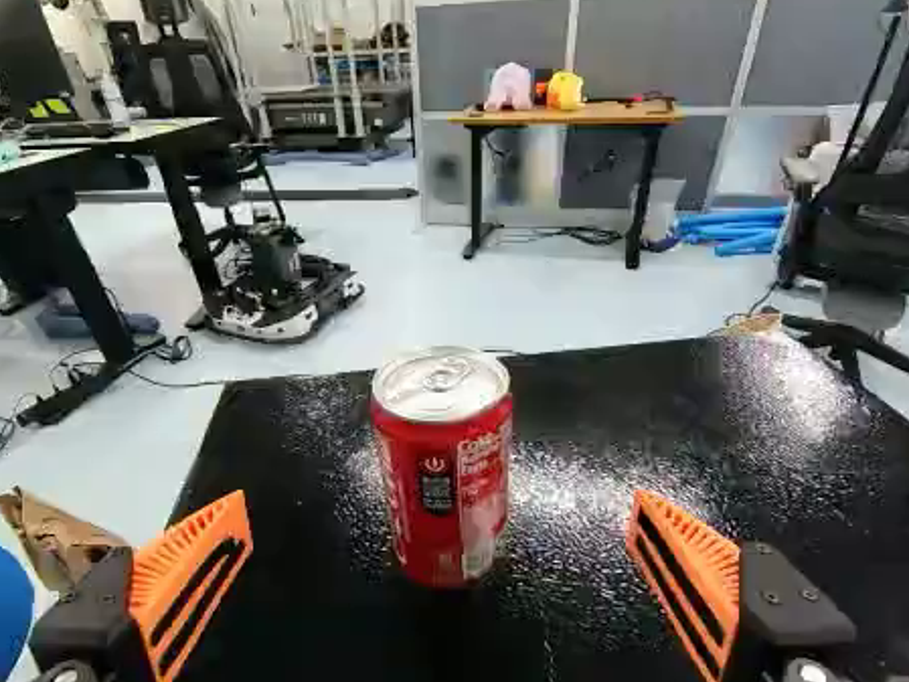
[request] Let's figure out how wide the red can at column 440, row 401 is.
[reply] 51 mm
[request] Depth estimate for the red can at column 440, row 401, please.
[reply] 184 mm
